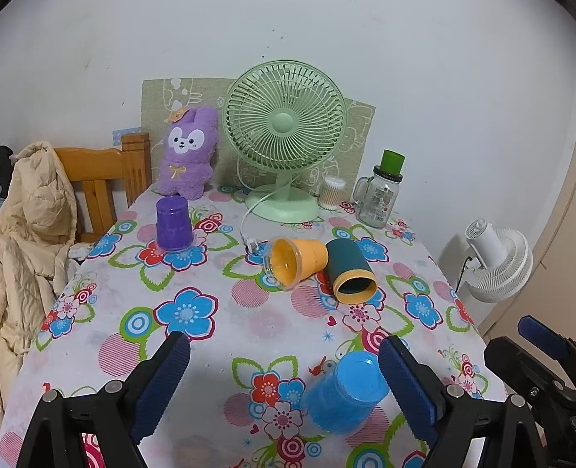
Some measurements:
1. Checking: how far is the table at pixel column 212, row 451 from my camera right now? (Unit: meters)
0.163 meters
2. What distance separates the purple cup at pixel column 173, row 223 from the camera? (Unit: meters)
0.374 meters
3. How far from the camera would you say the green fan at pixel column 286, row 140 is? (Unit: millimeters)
417 millimeters
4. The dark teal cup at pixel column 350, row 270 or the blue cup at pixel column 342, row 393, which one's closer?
the blue cup
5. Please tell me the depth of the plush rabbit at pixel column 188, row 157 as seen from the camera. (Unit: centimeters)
52.4 centimeters
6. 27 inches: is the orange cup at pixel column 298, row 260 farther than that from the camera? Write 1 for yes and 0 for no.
0
